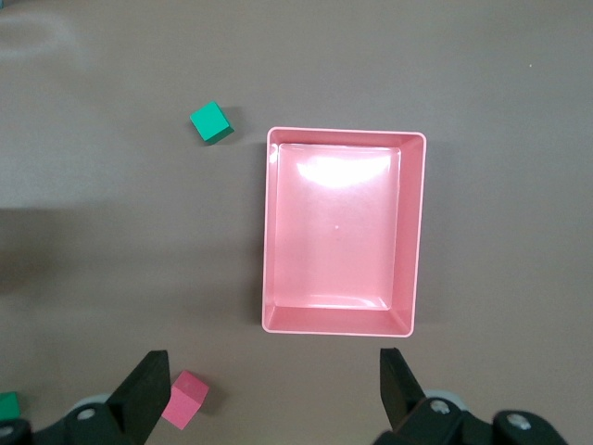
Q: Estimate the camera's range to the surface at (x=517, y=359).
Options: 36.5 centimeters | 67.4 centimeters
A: 67.4 centimeters
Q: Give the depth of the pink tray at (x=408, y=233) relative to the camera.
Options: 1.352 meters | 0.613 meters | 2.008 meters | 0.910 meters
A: 0.613 meters
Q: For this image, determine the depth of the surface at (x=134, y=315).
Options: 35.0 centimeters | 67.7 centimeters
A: 67.7 centimeters
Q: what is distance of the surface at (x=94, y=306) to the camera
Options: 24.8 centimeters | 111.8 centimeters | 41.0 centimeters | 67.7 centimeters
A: 67.7 centimeters
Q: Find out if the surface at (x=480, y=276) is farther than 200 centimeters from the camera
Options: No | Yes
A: No
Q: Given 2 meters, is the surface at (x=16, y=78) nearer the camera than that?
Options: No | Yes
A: Yes
